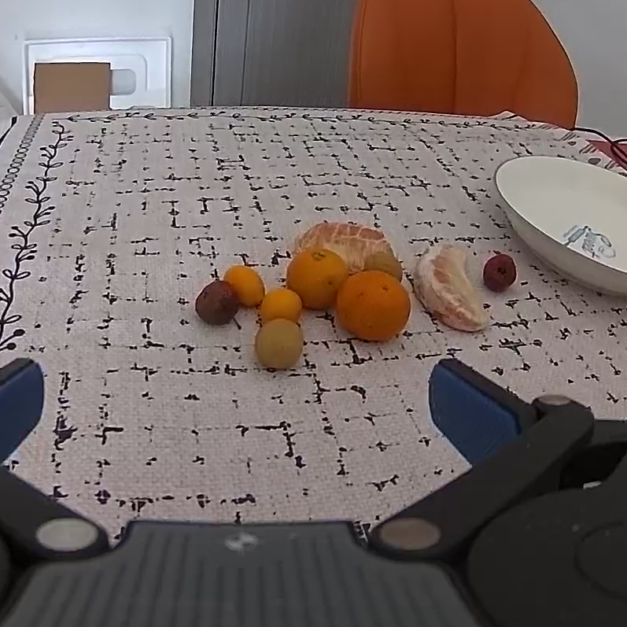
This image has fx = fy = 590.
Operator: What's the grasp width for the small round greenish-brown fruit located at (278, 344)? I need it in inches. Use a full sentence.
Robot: To grasp the small round greenish-brown fruit located at (278, 344), the gripper must open about 1.0 inches.
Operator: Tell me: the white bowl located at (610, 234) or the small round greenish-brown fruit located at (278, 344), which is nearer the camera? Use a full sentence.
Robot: Looking at the white bowl located at (610, 234) and the small round greenish-brown fruit located at (278, 344), what sits nearer the lens is the small round greenish-brown fruit.
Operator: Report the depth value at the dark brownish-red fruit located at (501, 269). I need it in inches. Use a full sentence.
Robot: The estimated depth of the dark brownish-red fruit located at (501, 269) from the camera is 14.6 inches.
